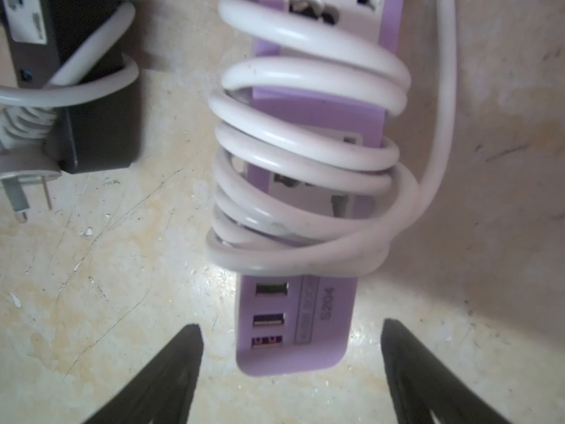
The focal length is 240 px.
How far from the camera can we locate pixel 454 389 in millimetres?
62

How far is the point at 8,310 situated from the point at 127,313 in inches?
5.72

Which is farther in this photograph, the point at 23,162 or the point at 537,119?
the point at 23,162

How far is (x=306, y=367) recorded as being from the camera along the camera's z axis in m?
0.099

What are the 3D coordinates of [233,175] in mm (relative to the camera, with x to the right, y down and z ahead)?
(-16, -11, 78)

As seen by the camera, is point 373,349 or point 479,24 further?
point 373,349

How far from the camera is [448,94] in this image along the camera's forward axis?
112 mm

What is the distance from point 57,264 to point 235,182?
0.225m

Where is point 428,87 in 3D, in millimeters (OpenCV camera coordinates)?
(72, -57, 115)

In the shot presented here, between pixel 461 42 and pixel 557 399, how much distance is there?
16.8 cm

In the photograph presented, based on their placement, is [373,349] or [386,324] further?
[373,349]

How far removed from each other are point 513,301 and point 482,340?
0.024 meters

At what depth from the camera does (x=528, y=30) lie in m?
0.101

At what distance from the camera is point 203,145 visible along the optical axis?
0.155 m

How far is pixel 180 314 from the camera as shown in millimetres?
175

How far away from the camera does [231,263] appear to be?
75mm

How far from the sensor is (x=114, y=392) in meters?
0.203
